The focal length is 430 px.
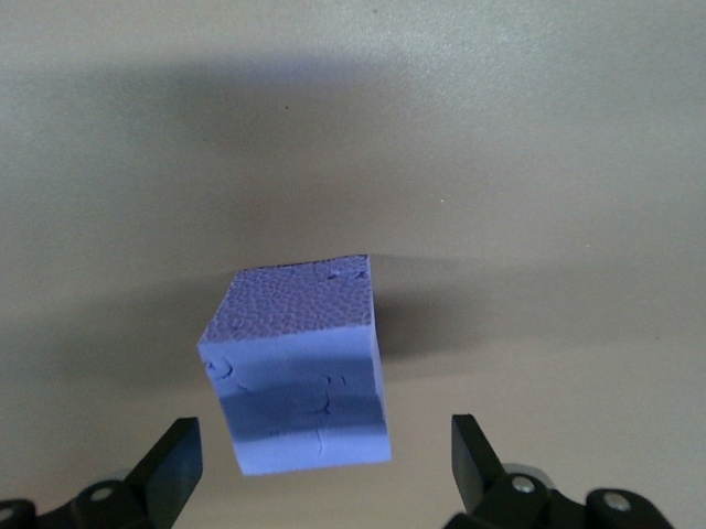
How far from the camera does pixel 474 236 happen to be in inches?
7.16

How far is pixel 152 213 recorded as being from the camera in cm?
17.7

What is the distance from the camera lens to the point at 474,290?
7.57 inches

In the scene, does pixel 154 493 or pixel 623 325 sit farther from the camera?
pixel 623 325

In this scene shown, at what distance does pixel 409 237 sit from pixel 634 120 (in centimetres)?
9.7

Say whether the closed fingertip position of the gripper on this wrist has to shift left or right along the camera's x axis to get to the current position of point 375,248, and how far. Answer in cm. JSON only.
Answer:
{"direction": "right", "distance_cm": 1.9}

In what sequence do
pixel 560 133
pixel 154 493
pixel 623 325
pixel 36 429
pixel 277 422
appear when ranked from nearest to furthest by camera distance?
pixel 154 493 < pixel 277 422 < pixel 560 133 < pixel 623 325 < pixel 36 429

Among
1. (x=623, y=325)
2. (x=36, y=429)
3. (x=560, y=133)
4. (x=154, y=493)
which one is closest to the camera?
(x=154, y=493)

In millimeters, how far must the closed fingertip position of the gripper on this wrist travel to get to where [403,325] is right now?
58

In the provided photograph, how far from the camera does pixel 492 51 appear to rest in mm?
153

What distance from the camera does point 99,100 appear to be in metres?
0.16

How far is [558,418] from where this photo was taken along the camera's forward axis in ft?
0.73

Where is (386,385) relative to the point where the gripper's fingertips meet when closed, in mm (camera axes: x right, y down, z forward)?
(26, 0, 49)

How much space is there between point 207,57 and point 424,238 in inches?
4.26

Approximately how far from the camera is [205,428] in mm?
223

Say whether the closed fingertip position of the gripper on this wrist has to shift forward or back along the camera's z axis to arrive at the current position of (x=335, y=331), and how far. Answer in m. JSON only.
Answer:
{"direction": "back", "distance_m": 0.033}

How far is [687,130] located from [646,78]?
28mm

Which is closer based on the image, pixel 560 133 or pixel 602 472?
pixel 560 133

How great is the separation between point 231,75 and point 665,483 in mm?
310

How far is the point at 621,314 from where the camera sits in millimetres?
198

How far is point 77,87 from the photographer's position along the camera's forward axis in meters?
0.16

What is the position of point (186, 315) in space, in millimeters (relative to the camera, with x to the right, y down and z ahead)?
(-78, 23, 196)

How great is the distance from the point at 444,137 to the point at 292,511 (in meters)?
0.22

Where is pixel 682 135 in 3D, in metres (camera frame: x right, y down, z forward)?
(0.128, -0.051, 0.165)

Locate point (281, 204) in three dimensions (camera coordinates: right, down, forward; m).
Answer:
(-0.030, -0.025, 0.175)

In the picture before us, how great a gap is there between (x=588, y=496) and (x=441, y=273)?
0.339 feet

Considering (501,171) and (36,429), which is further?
(36,429)
